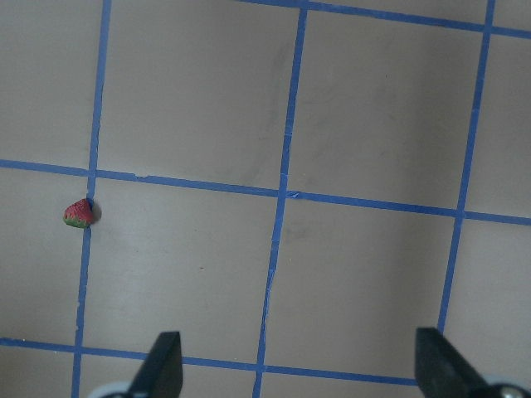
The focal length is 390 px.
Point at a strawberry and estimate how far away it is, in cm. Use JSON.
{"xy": [78, 215], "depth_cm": 46.6}
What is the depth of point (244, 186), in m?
0.495
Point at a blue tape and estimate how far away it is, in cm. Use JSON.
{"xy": [489, 16], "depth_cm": 48.4}
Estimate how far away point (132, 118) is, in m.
0.483
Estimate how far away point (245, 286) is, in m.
0.506
